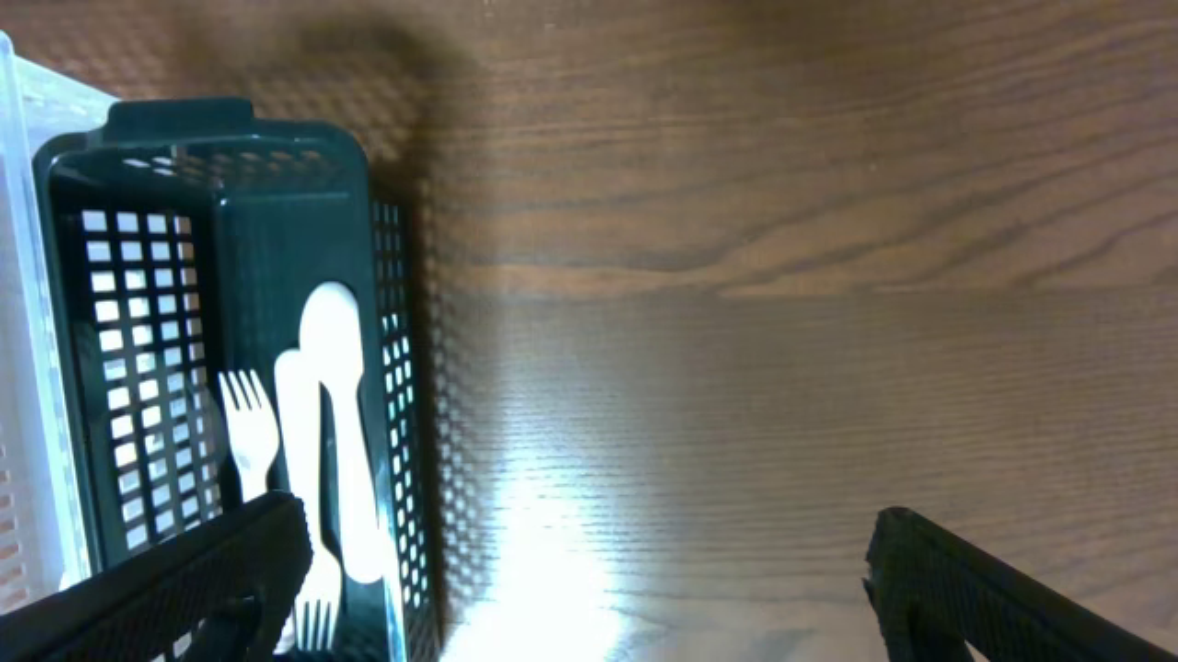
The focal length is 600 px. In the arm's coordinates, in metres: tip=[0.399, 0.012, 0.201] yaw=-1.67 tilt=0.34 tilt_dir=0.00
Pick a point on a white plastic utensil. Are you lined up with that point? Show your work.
White plastic utensil: pixel (328, 328)
Going straight down, the gripper lands at: (600, 360)
Offset right in the picture ≈ -0.136 m
Offset up in the picture ≈ 0.016 m
Picture right, in the arm's axes = (cos(yaw), sin(yaw)) = (cos(-1.67), sin(-1.67)) = (-0.099, -0.995)
Picture up, in the arm's axes = (-sin(yaw), cos(yaw)) = (0.995, -0.099)
Move = offset right × picture right + offset up × picture up = -0.136 × (-0.099, -0.995) + 0.016 × (0.995, -0.099) = (0.029, 0.134) m
Goal = tip + move = (0.399, 0.012) + (0.029, 0.134) = (0.428, 0.146) m
Length of the move = √(0.029² + 0.134²) = 0.137 m
Lined up (within 0.02 m)? 0.137 ≥ 0.02, so no
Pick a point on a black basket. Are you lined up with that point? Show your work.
Black basket: pixel (210, 208)
Going straight down, the gripper lands at: (600, 360)
Offset right in the picture ≈ -0.194 m
Offset up in the picture ≈ 0.075 m
Picture right, in the arm's axes = (cos(yaw), sin(yaw)) = (cos(-1.67), sin(-1.67)) = (-0.099, -0.995)
Picture up, in the arm's axes = (-sin(yaw), cos(yaw)) = (0.995, -0.099)
Move = offset right × picture right + offset up × picture up = -0.194 × (-0.099, -0.995) + 0.075 × (0.995, -0.099) = (0.094, 0.186) m
Goal = tip + move = (0.399, 0.012) + (0.094, 0.186) = (0.493, 0.198) m
Length of the move = √(0.094² + 0.186²) = 0.208 m
Lined up (within 0.02 m)? 0.208 ≥ 0.02, so no
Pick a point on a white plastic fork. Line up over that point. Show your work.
White plastic fork: pixel (251, 422)
Going straight down, the gripper lands at: (600, 360)
Offset right in the picture ≈ -0.180 m
Offset up in the picture ≈ -0.034 m
Picture right, in the arm's axes = (cos(yaw), sin(yaw)) = (cos(-1.67), sin(-1.67)) = (-0.099, -0.995)
Picture up, in the arm's axes = (-sin(yaw), cos(yaw)) = (0.995, -0.099)
Move = offset right × picture right + offset up × picture up = -0.180 × (-0.099, -0.995) + (-0.034) × (0.995, -0.099) = (-0.016, 0.182) m
Goal = tip + move = (0.399, 0.012) + (-0.016, 0.182) = (0.383, 0.194) m
Length of the move = √((-0.016)² + 0.182²) = 0.183 m
Lined up to begin with (within 0.02 m)? 0.183 ≥ 0.02, so no
